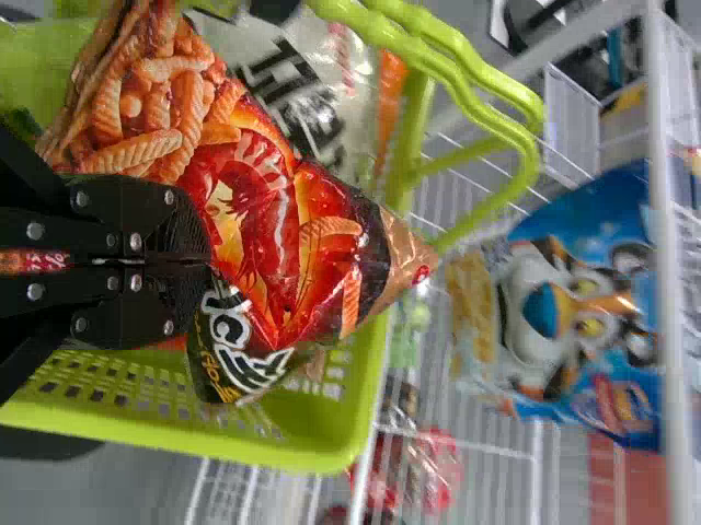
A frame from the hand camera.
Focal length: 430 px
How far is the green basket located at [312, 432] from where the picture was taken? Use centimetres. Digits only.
29.6
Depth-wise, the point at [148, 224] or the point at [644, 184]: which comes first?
point at [148, 224]
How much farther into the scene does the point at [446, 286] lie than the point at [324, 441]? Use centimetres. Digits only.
24.1
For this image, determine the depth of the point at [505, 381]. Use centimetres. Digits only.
43.7
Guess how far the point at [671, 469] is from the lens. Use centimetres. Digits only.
20.9
